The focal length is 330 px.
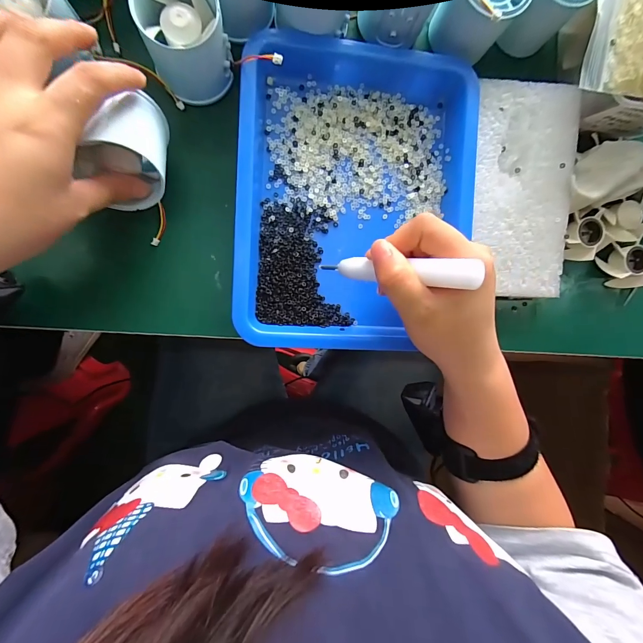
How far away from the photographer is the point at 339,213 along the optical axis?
0.261 m

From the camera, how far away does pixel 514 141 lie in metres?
0.259

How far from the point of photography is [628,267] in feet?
0.929

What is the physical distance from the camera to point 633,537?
86.2 cm

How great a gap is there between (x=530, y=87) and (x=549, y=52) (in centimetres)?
7.2

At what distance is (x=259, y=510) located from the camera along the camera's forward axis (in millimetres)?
183

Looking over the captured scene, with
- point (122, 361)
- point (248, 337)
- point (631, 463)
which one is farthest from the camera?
point (122, 361)

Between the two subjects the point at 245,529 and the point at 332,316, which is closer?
the point at 245,529

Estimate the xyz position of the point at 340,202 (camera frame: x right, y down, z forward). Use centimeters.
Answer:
(1.5, -9.4, 26.1)

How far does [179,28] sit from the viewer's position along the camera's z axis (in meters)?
0.205

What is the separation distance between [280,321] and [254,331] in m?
0.025

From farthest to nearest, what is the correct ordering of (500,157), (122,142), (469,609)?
(500,157), (122,142), (469,609)

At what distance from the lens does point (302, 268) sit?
258 millimetres

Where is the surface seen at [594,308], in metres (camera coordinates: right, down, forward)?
(0.245, -0.012, 0.298)

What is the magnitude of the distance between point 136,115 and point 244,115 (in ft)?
0.221

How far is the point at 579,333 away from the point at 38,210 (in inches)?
15.63

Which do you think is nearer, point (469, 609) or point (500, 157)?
point (469, 609)

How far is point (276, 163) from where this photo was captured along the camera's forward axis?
0.833 ft

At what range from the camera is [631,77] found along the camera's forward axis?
219 millimetres

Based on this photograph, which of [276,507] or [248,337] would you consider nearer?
[276,507]

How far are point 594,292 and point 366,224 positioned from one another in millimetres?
218

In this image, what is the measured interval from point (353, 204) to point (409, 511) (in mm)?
217

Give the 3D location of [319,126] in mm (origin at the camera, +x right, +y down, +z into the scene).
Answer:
(-2, -150, 256)
